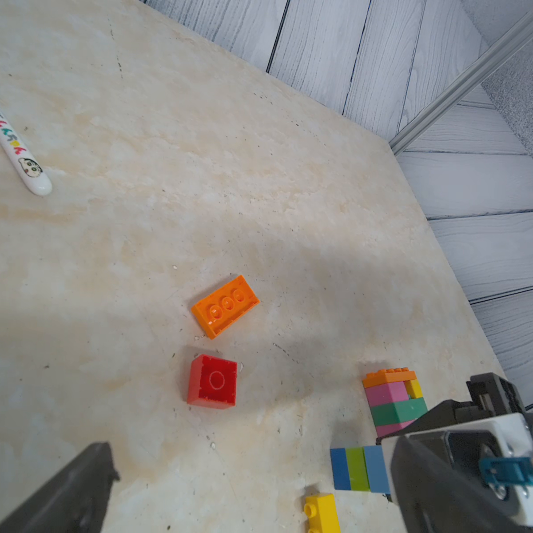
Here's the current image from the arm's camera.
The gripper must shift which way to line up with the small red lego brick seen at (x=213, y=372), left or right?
left
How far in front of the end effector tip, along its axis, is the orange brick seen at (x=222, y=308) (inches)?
6.5 inches
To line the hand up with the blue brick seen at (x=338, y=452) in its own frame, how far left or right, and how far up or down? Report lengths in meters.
0.084 meters to the right, then 0.164 meters down
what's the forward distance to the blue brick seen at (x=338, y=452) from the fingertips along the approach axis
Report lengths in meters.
0.115 meters
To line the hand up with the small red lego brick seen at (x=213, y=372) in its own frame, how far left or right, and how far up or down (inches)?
1.0 inches to the left, then 2.8 inches down
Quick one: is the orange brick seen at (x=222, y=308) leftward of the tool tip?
yep
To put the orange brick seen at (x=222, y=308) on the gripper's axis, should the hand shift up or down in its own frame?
down
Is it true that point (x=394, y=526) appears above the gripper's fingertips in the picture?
nope
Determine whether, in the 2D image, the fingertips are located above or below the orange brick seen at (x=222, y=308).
below
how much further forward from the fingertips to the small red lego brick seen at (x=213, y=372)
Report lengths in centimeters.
11.0 centimeters
